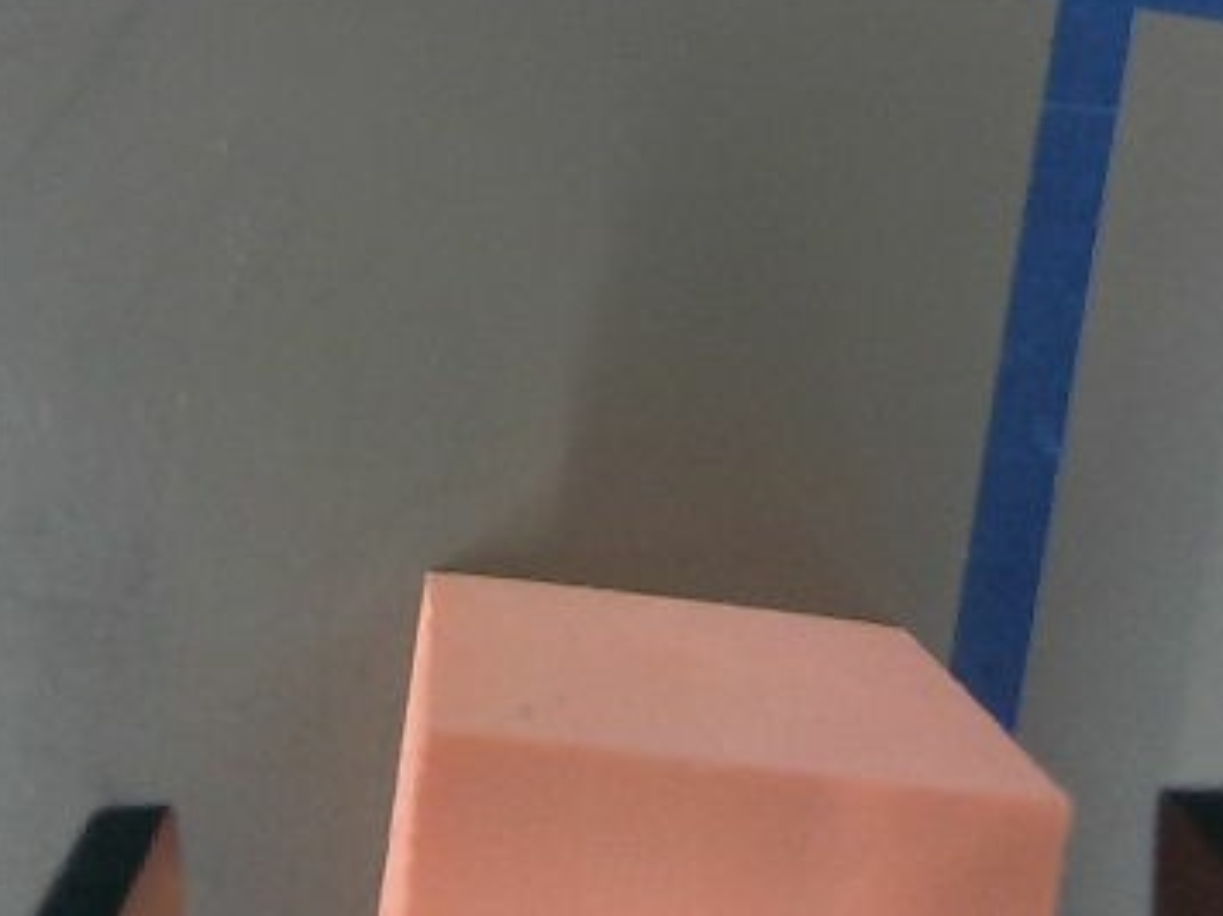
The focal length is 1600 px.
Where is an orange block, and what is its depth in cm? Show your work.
Pixel: (718, 841)
Endpoints: (393, 824), (1053, 905)
Size in the image = √((1053 − 393)² + (905 − 824)²) = 665 px
True size ≈ 6.2 cm
Distance from the camera = focal length × true size ÷ size in the image = 1600 × 6.2 ÷ 665 = 14.9 cm
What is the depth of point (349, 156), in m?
0.20
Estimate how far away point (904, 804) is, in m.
0.15
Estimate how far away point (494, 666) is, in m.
0.17
